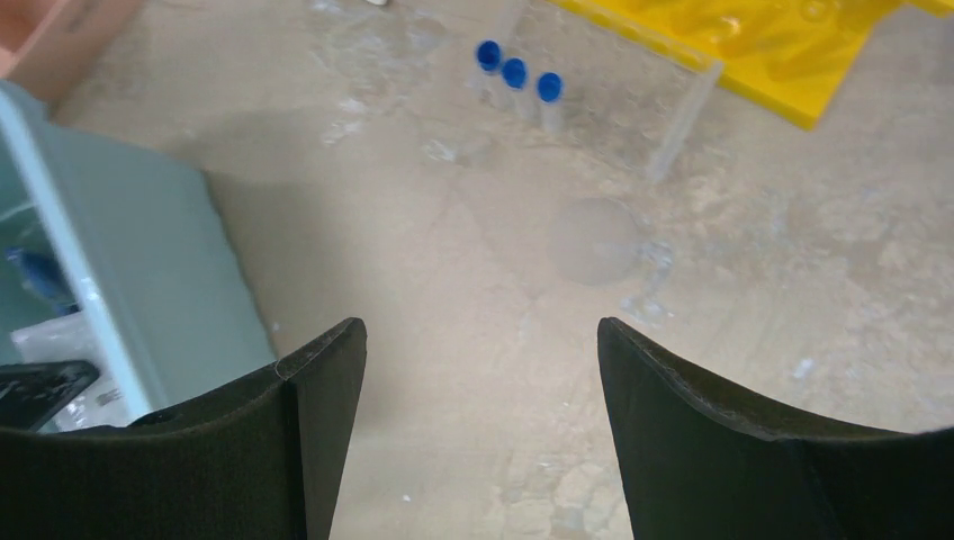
In this image, is the yellow rack located at x=788, y=56 less than 40 centimeters from the tips of the fingers? Answer in JSON.
Answer:
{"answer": true}
sideways move needed to align with the test tubes located at x=515, y=73? Answer in centimetres. Answer in JSON. Count right as positive.
Answer:
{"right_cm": 1.7}
30 centimeters forward along the gripper axis — would that still leave it short of the test tubes located at x=515, y=73? Answer in JSON.
Answer:
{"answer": false}
